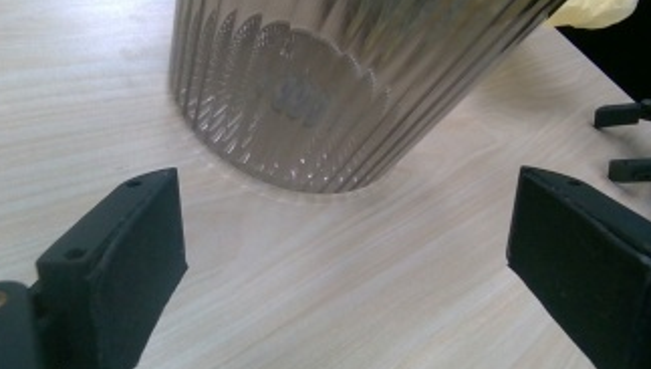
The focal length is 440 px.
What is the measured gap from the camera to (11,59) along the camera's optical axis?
9.03 inches

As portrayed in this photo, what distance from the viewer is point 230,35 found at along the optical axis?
19.0cm

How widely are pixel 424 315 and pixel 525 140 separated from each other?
23.1 cm

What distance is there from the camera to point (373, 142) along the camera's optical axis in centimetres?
22.7

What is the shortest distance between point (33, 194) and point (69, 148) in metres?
0.03

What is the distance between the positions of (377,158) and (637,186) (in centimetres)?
34.3

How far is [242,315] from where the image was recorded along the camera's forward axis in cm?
20.9

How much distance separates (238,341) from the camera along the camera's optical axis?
201 mm

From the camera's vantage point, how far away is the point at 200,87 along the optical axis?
0.23 m

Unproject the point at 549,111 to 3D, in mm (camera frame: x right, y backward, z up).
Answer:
(232, -461, 76)

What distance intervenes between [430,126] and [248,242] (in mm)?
117

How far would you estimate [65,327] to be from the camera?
64mm

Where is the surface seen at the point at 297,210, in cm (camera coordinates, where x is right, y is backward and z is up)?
(-1.7, -25.5, -1.5)

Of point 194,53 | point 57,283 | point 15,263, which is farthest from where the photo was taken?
point 194,53

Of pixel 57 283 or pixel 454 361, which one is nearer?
pixel 57 283

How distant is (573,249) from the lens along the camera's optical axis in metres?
0.08

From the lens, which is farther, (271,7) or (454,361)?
(454,361)

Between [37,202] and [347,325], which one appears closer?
[37,202]

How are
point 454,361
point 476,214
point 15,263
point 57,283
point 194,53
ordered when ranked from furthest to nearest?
point 476,214 → point 454,361 → point 194,53 → point 15,263 → point 57,283

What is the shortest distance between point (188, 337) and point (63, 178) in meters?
0.10

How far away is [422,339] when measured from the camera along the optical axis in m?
0.24

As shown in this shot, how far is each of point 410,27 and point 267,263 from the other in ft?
0.44

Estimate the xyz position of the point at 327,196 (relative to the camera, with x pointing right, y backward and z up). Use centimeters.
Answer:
(0.1, -27.1, -0.7)
